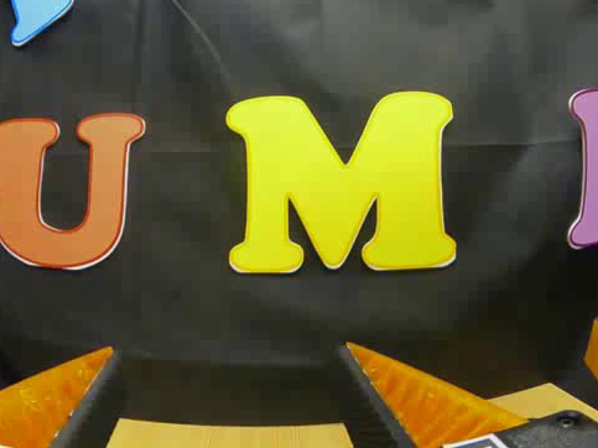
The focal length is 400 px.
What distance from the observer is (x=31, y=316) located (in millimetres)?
530

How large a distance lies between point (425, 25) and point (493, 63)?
14.5 centimetres

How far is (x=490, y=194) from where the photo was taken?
1.977ft

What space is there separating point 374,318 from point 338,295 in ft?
0.241

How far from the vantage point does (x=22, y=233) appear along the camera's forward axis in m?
0.518

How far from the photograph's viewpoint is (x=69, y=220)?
1.756ft

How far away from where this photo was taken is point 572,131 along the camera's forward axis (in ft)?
2.009

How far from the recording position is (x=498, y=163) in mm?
601

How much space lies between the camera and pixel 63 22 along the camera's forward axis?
1.625ft

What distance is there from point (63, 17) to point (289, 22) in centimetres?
38.9

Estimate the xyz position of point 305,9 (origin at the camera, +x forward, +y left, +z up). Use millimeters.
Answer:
(549, -22, 387)

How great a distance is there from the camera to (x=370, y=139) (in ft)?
1.861

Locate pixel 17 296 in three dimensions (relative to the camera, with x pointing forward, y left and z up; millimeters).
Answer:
(523, 450, -153)

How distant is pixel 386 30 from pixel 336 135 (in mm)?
224

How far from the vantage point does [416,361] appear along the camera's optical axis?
60.6 cm

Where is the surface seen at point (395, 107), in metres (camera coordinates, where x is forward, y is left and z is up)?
(0.567, -0.152, 0.196)

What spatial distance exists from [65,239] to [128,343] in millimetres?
210

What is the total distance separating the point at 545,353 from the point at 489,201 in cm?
38.3
